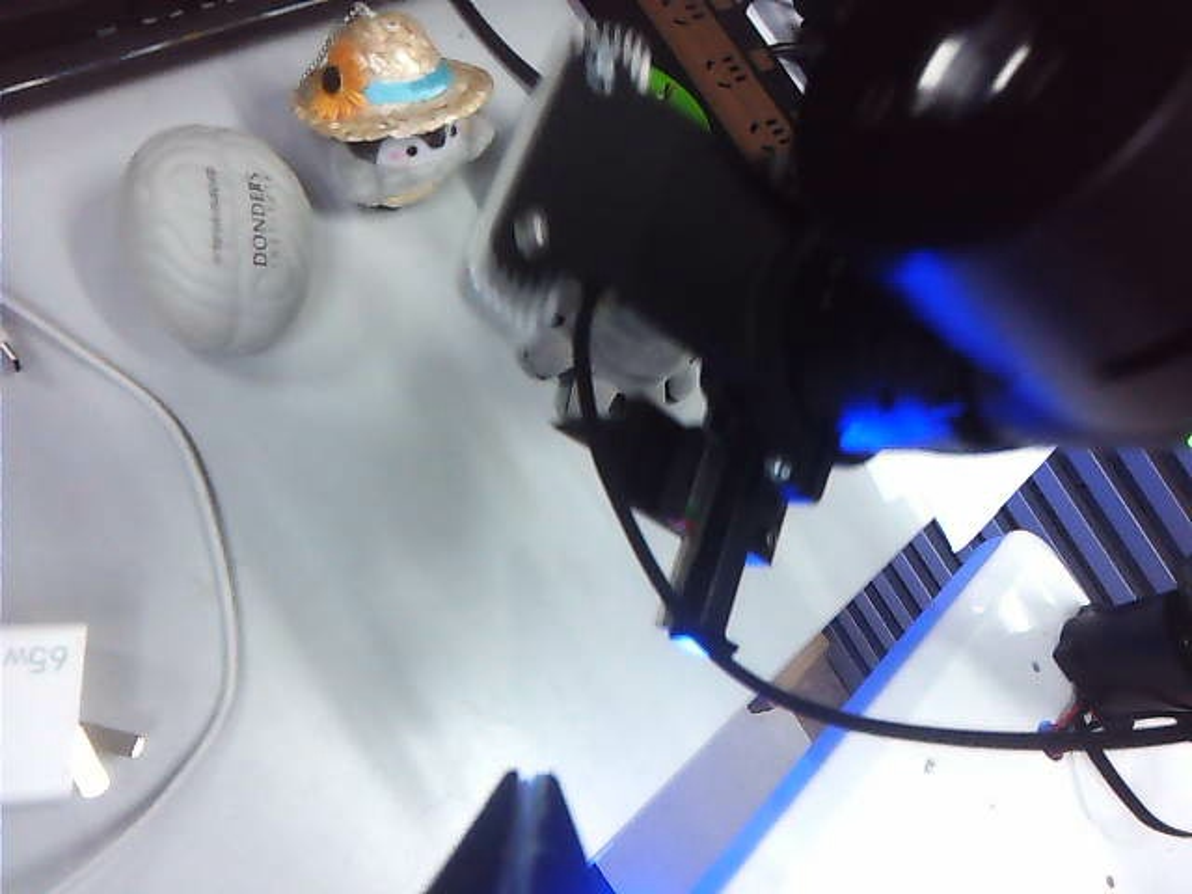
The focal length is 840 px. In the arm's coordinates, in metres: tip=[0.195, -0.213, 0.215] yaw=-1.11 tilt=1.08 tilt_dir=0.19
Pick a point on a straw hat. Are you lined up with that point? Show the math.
Straw hat: at (395, 103)
Going straight down, the gripper lands at: (271, 868)
Gap right in the picture ≈ -0.017 m (measured parallel to the ground, though from here the point appears right of the landing spot)
Gap up in the picture ≈ 0.245 m
Picture right, in the arm's axes = (cos(yaw), sin(yaw)) = (cos(-1.11), sin(-1.11)) = (0.445, -0.896)
Picture up, in the arm's axes = (-sin(yaw), cos(yaw)) = (0.896, 0.445)
Move = gap right × picture right + gap up × picture up = -0.017 × (0.445, -0.896) + 0.245 × (0.896, 0.445) = (0.212, 0.124) m
New position = tip + move = (0.195, -0.213) + (0.212, 0.124) = (0.407, -0.089) m
Length of the move = √(0.212² + 0.124²) = 0.246 m
Lined up (within 0.02 m)? 0.246 ≥ 0.02, so no
